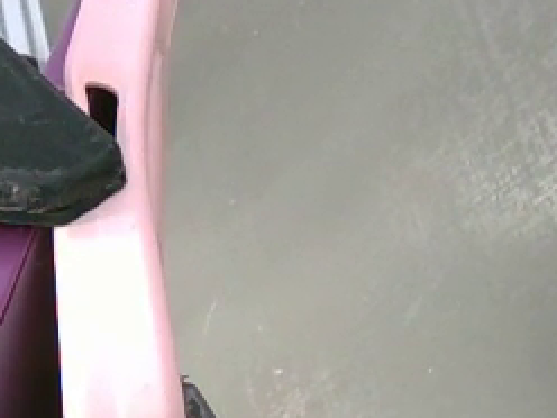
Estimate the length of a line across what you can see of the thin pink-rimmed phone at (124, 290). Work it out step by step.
Physical size: about 1.1 cm
Edges: (57, 291), (165, 290)
Size in pixels = sqrt((165 - 57)^2 + (291 - 290)^2) = 108 px
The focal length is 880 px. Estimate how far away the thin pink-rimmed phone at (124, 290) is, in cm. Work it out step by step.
Depth = focal length * physical size / size in pixels = 880 * 1.1 / 108 = 9.0 cm
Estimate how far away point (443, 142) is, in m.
0.301
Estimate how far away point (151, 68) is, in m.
0.123
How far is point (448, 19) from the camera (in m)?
0.306
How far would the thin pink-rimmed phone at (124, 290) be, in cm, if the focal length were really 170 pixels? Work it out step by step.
Depth = focal length * physical size / size in pixels = 170 * 1.1 / 108 = 1.7 cm
